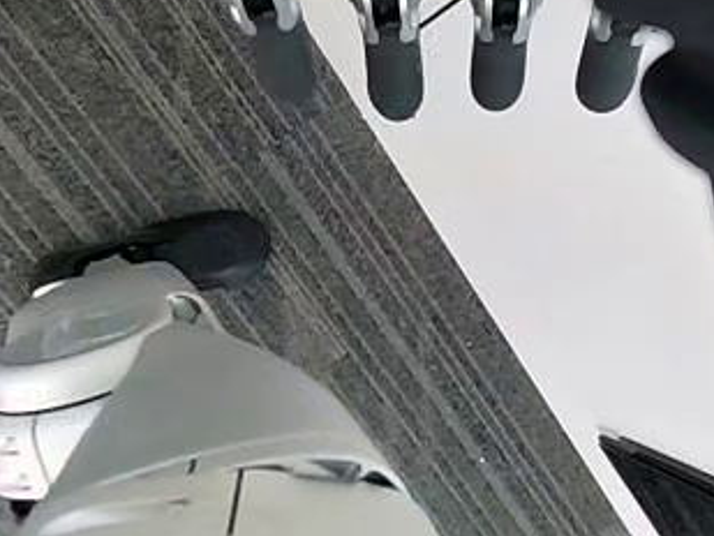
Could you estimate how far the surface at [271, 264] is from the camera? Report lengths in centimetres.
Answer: about 69 cm
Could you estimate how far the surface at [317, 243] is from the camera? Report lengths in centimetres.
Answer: about 70 cm
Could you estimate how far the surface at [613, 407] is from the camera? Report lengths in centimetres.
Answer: about 61 cm
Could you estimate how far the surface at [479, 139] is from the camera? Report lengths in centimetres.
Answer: about 51 cm
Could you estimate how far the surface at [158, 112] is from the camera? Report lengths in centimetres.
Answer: about 66 cm
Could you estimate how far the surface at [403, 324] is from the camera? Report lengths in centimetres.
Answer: about 72 cm
